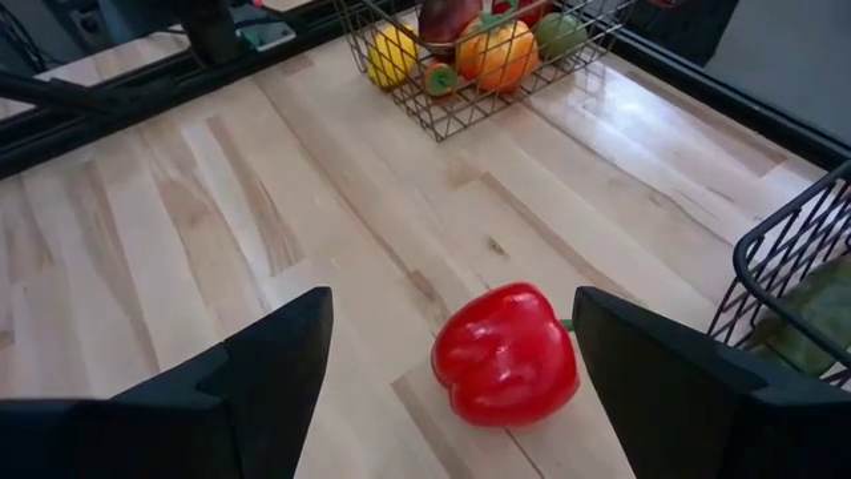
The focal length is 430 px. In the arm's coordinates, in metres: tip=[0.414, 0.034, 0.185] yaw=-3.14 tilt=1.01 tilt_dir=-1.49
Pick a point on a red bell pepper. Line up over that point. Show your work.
Red bell pepper: pixel (503, 358)
Spot straight below the gripper: (477, 455)
Gap right in the image ≈ 0.017 m
Gap up in the image ≈ 0.035 m
Image right, in the arm's axes = (cos(yaw), sin(yaw)) = (cos(-3.14), sin(-3.14)) = (-1.000, -0.002)
Image up, in the arm's axes = (-sin(yaw), cos(yaw)) = (0.002, -1.000)
Move = gap right × image right + gap up × image up = 0.017 × (-1.000, -0.002) + 0.035 × (0.002, -1.000) = (-0.017, -0.035) m
New position = tip + move = (0.414, 0.034) + (-0.017, -0.035) = (0.397, -0.001) m
Length of the move = √((-0.017)² + (-0.035)²) = 0.039 m
Lined up before the move (within 0.02 m)? 0.039 ≥ 0.02, so no
